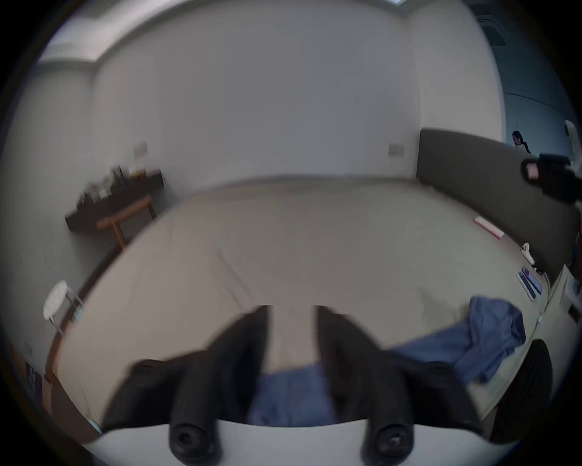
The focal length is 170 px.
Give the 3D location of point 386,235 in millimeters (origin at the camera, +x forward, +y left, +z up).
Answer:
(525, -321, -5)

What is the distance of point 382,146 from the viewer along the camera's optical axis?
1.192m

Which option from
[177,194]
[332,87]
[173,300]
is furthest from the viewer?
[177,194]

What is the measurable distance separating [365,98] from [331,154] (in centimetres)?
56.8

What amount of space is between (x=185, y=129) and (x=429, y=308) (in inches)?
64.27

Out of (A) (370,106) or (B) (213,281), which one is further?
(A) (370,106)

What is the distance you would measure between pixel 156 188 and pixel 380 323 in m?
1.594

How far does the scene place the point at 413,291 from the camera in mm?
321

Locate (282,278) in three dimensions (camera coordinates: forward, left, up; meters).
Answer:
(0.398, 0.021, -0.107)

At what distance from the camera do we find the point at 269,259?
465mm

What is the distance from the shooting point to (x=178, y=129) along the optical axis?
981mm

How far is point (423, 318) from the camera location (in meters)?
0.257

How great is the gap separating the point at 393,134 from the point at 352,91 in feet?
1.665

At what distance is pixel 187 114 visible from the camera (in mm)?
937

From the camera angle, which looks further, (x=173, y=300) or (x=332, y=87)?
(x=332, y=87)

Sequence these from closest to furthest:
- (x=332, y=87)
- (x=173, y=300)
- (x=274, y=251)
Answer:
(x=173, y=300), (x=274, y=251), (x=332, y=87)

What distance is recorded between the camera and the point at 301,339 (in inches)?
10.50

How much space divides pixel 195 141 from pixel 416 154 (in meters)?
1.907

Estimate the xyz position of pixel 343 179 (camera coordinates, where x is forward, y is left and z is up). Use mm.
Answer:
(1154, -374, 387)

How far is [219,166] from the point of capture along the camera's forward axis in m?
1.184

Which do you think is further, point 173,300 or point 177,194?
point 177,194

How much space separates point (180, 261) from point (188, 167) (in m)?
1.029

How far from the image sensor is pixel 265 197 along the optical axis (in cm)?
90.1
